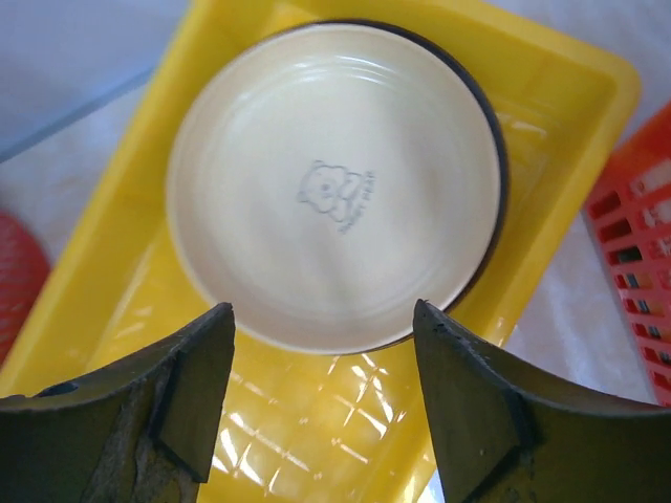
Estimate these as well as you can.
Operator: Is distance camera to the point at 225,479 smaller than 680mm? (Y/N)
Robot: Y
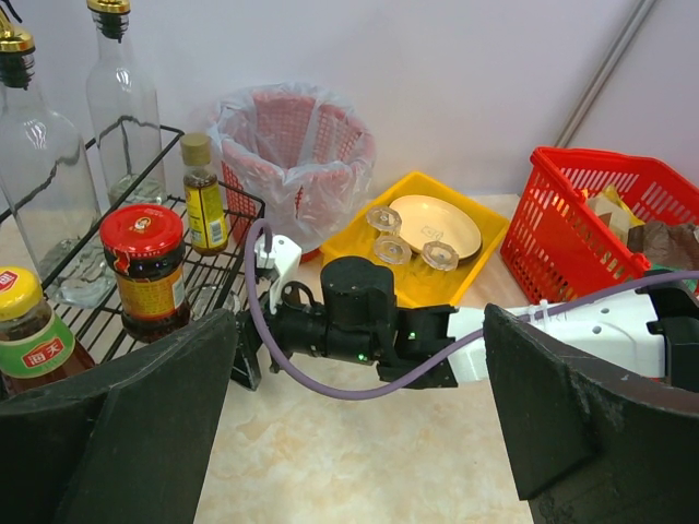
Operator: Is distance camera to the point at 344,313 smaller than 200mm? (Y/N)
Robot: N
